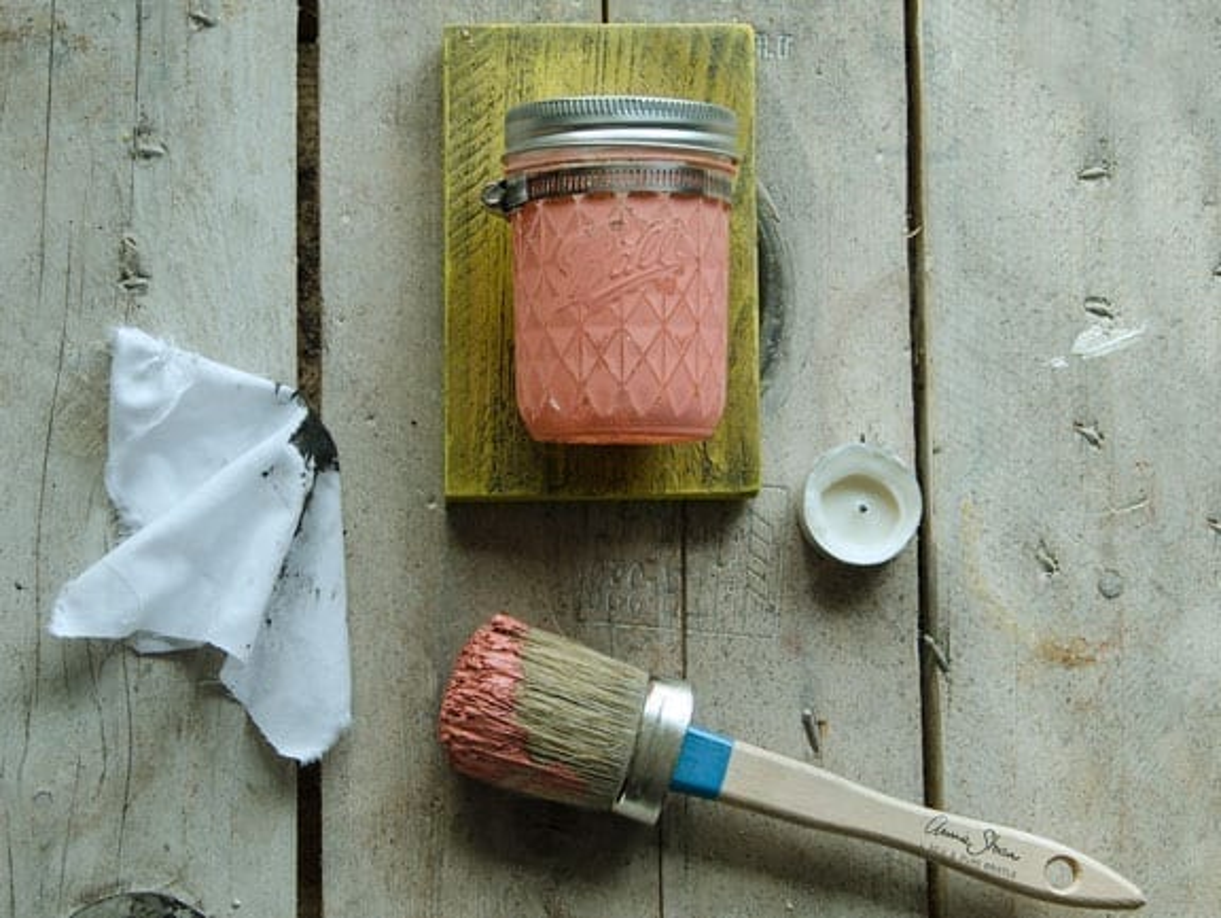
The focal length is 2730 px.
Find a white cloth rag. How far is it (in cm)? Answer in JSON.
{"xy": [225, 537], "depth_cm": 85.7}
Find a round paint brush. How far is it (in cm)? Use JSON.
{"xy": [656, 749], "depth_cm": 83.8}
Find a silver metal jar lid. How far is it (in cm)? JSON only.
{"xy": [622, 124], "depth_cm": 81.3}
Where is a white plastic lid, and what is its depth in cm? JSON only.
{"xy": [861, 505], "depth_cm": 88.1}
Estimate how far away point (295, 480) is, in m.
0.861
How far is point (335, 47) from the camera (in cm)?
88.0
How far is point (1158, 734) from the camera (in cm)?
88.9
